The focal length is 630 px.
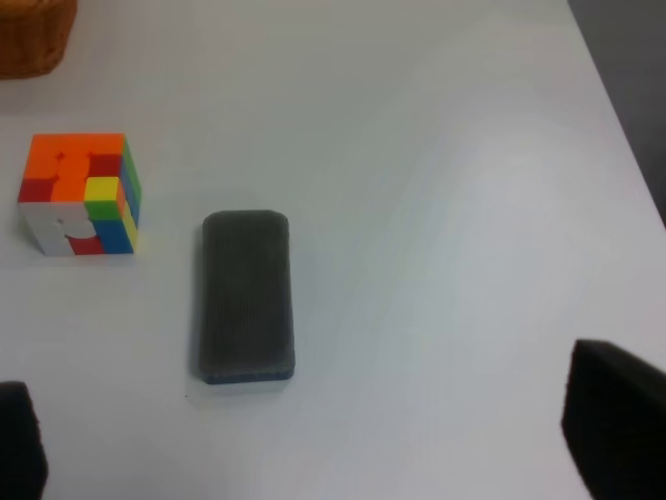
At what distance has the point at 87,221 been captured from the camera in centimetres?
39.4

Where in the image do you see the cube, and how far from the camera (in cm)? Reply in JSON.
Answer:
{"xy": [81, 193], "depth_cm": 38.3}

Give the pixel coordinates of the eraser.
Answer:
(246,298)

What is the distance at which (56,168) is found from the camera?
0.39 meters

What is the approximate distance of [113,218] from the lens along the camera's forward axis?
395 mm

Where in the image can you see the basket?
(32, 36)
